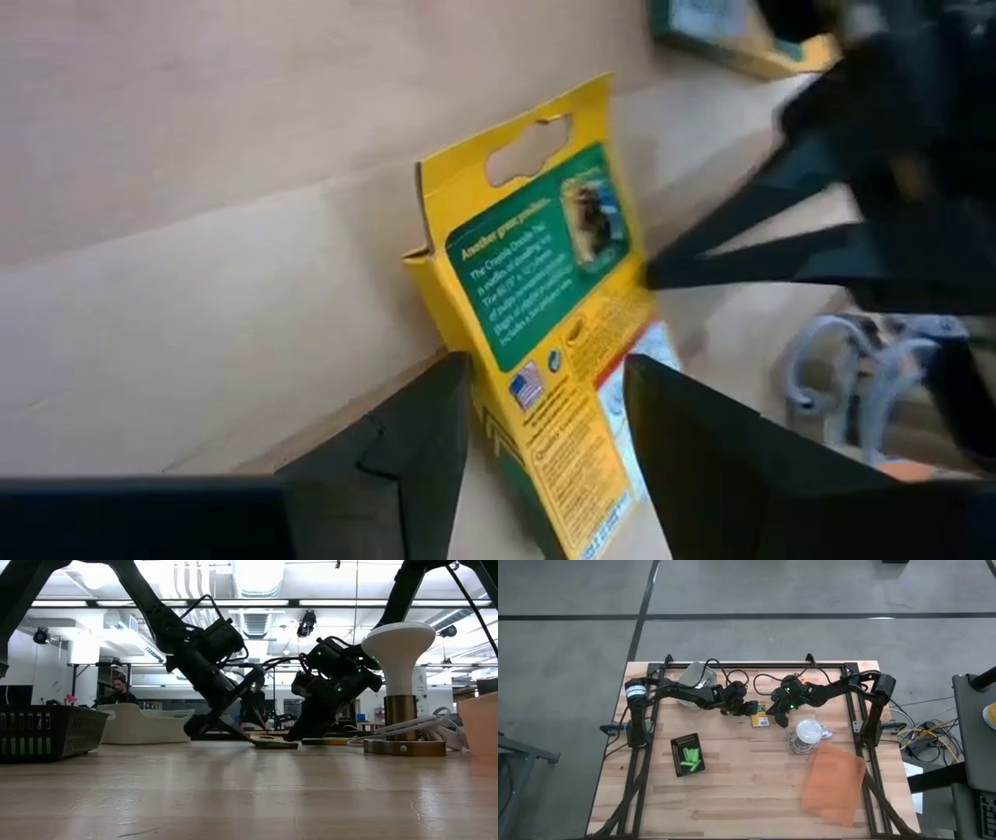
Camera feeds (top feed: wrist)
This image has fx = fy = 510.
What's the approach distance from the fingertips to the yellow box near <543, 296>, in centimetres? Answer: Roughly 1.4 centimetres
